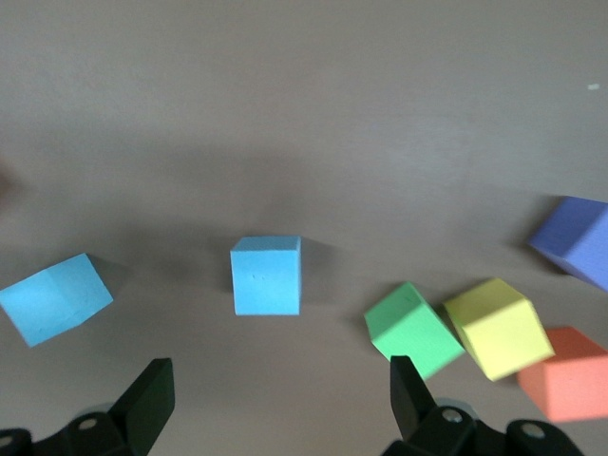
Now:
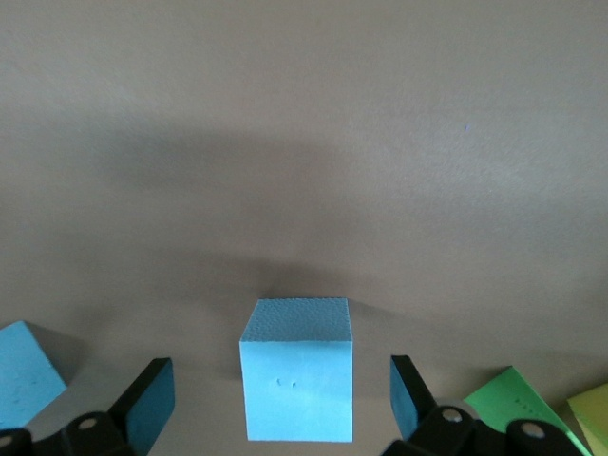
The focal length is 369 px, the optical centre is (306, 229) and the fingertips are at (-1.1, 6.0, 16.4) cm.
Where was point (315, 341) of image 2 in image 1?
[275, 251]
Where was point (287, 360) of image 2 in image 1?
[258, 263]
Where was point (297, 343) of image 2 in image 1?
[264, 252]
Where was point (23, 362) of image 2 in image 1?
[87, 278]
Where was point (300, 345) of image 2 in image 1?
[266, 253]
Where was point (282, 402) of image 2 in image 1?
[256, 289]
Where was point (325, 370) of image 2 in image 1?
[281, 269]
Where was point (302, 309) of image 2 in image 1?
[270, 239]
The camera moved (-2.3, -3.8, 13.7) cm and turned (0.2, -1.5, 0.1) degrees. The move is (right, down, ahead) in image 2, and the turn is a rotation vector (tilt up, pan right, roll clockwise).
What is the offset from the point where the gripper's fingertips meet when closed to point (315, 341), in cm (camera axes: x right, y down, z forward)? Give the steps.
In image 1: (275, 251)
Lens distortion: small
With the camera's turn undone = (275, 251) rotated by (-0.2, 1.5, -0.1) degrees = (285, 252)
Parallax in y = 252 − 341 = -89 px
Pixels from centre = 252 − 229 = 23 px
Depth = (focal length × move down − pixels from centre × move ahead) ÷ parallax = (369 × (-3.8) − 23 × 13.7) ÷ (-89) = (-1402.2 − 315.1) ÷ (-89) = -1717.3 ÷ (-89) = 19.3 cm
Right of the camera = (x − centre x) × depth ÷ focal length = (315 − 306) × 19.3 ÷ 369 = 0.5 cm
Down from the camera = (y − centre y) × depth ÷ focal length = (341 − 229) × 19.3 ÷ 369 = 5.9 cm
From the fingertips = (right, down, depth) − fingertips = (0.5, 5.9, 19.3) − (-1.1, 6.0, 16.4) = (1.6, -0.1, 2.9) cm
Is that point where the fingertips would close? no
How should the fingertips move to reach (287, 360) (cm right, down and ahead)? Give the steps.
In image 1: (258, 263)
Lens distortion: small
With the camera's turn undone = (258, 263) rotated by (-0.2, 1.5, -0.1) degrees = (268, 264)
Parallax in y = 264 − 360 = -96 px
Pixels from centre = 264 − 229 = 35 px
Depth = (focal length × move down − pixels from centre × move ahead) ÷ parallax = (369 × (-3.8) − 35 × 13.7) ÷ (-96) = (-1402.2 − 479.5) ÷ (-96) = -1881.7 ÷ (-96) = 19.6 cm
Right of the camera = (x − centre x) × depth ÷ focal length = (287 − 306) × 19.6 ÷ 369 = -1.0 cm
Down from the camera = (y − centre y) × depth ÷ focal length = (360 − 229) × 19.6 ÷ 369 = 7.0 cm
From the fingertips = (right, down, depth) − fingertips = (-1.0, 7.0, 19.6) − (-1.1, 6.0, 16.4) = (0.1, 1.0, 3.2) cm
Is that point where the fingertips would close? no
